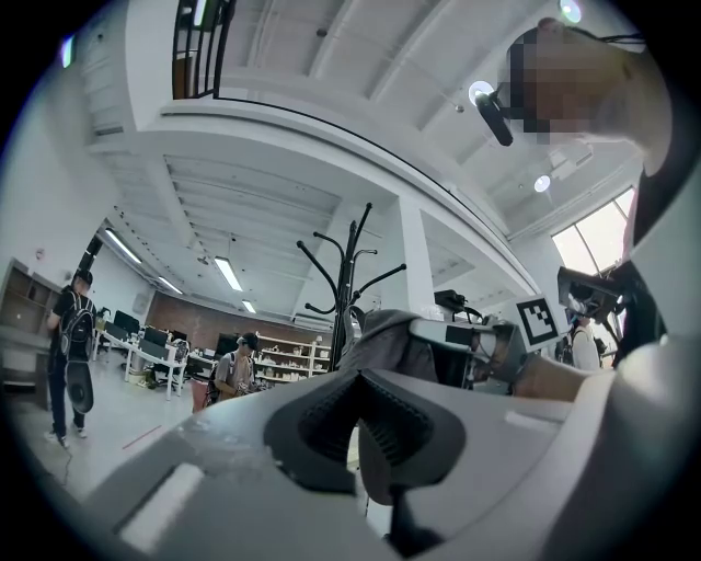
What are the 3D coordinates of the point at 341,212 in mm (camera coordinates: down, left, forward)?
(-624, 108, 1397)

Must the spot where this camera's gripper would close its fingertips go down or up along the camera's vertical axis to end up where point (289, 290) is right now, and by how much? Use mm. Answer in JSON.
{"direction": "down", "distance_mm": 126}

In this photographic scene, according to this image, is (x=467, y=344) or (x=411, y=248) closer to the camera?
(x=467, y=344)

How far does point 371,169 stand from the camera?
114.1 centimetres

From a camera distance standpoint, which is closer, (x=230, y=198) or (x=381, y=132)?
(x=230, y=198)

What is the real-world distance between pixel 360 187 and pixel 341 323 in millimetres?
1030

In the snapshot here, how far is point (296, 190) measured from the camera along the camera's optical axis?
1.393 meters

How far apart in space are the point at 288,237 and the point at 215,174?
1.072 m

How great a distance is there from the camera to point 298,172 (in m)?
1.005

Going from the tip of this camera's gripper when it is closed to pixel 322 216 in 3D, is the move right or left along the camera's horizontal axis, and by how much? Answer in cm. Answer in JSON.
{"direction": "left", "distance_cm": 33.3}

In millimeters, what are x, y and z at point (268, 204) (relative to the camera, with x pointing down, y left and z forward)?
(-816, 881, 1525)

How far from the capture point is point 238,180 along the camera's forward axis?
1252 millimetres

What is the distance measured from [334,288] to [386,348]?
1.119 feet

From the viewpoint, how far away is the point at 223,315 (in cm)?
386.0

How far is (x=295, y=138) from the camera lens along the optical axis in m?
0.926

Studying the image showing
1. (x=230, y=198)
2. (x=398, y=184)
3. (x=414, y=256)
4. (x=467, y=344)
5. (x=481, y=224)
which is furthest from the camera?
(x=481, y=224)

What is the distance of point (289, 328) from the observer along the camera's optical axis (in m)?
4.461

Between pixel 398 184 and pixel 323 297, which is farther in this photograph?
pixel 323 297

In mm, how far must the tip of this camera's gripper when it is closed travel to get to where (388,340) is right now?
101

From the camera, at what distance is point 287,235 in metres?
1.926

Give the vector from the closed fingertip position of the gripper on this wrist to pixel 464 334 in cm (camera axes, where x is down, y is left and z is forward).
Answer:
(0.8, -12.3, 5.8)

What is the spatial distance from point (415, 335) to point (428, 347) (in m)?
0.026

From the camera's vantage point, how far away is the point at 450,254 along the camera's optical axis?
208.7 centimetres

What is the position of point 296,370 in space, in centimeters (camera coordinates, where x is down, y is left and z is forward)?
(242.7, 155.9, 407.7)

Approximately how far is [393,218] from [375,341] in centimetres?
110.6

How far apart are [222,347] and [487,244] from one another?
594.8 cm

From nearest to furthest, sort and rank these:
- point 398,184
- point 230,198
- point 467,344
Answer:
point 467,344 → point 398,184 → point 230,198
